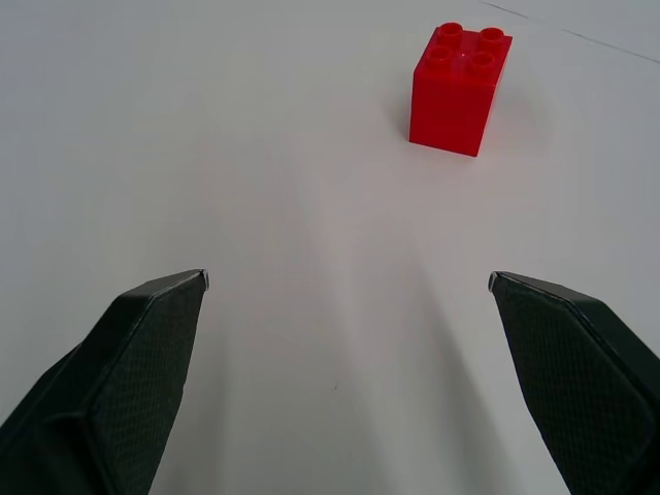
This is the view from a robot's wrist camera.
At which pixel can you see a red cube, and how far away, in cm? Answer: (459, 88), 15.7cm
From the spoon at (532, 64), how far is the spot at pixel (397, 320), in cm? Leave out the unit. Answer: Not visible
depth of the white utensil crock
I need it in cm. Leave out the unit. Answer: Not found
